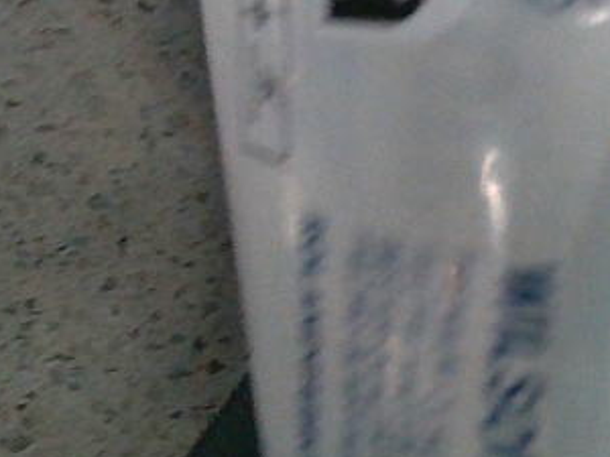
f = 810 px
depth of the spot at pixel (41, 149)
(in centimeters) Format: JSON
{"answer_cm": 10.9}
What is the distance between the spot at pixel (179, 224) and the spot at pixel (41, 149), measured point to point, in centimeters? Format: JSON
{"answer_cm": 2.4}
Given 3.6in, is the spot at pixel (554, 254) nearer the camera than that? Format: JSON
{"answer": true}
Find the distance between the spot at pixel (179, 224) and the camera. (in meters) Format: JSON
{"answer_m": 0.122}
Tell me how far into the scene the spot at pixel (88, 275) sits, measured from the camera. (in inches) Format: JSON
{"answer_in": 4.6}
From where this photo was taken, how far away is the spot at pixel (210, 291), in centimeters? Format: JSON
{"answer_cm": 12.9}
